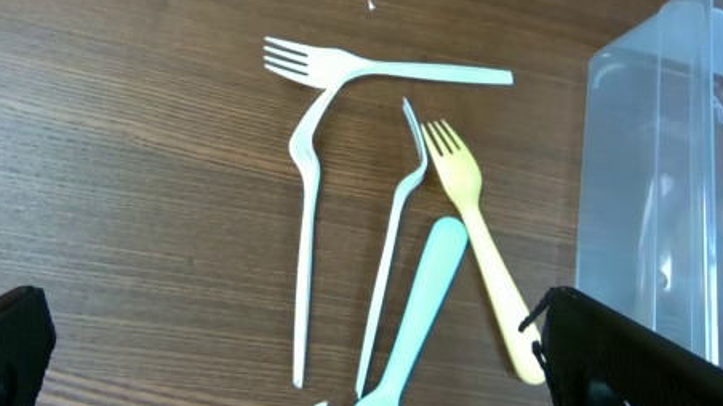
Operator: Left/right offset of the spoon located at (447,240) with respect to the end effector?
Robot: Right by 86 millimetres
Operator: so is the yellow utensil located at (450,152) left of the tool tip or what
Robot: No
Operator: How much farther forward along the gripper's axis is the white fork located at (315,66) than the fingertips?
Robot: 238 millimetres
Operator: Compute the distance along the gripper's forward axis from the finger tips to the yellow utensil located at (450,152).
Robot: 210 millimetres
Operator: In the left-right direction, how far is the white fork located at (315,66) from the fingers?
Robot: Right by 9 millimetres
